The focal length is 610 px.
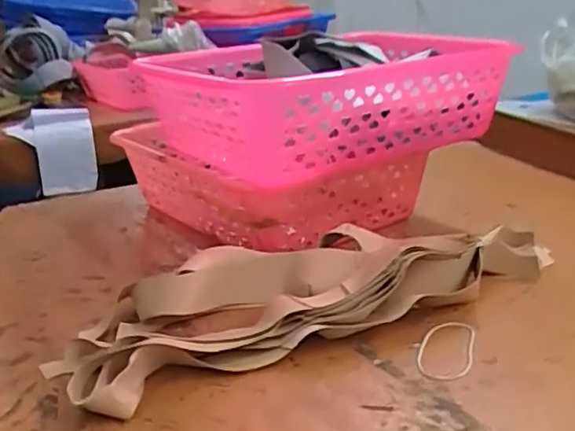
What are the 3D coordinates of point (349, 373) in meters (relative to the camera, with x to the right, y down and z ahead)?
(0.055, 0.138, 0.538)

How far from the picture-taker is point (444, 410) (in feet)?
1.582

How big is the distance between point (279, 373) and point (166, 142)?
45.3 centimetres

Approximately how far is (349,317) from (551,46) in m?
0.678

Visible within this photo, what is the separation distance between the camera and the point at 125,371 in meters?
0.494

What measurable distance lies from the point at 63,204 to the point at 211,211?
37.0 centimetres

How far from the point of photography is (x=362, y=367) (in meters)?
0.544

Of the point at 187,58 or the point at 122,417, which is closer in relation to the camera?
the point at 122,417

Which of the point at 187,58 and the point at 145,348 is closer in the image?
the point at 145,348

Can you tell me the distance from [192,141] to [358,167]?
21.6 centimetres

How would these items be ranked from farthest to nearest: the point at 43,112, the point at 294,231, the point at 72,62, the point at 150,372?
the point at 72,62
the point at 43,112
the point at 294,231
the point at 150,372

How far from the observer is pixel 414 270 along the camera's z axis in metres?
0.593

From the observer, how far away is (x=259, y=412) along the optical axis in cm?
49.2

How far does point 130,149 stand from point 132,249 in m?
0.139

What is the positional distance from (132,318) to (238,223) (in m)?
0.166

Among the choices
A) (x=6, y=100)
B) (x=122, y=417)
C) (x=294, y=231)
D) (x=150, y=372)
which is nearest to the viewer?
(x=122, y=417)

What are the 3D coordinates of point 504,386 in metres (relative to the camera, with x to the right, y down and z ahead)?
(0.176, 0.139, 0.497)

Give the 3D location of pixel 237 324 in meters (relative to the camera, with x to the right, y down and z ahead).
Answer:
(-0.051, 0.111, 0.626)

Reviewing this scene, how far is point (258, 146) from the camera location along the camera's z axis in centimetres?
64.4

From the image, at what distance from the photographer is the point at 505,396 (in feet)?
1.592

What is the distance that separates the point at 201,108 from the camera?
64.8 cm

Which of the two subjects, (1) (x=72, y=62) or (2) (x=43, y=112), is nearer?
(2) (x=43, y=112)

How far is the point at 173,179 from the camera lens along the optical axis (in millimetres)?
804
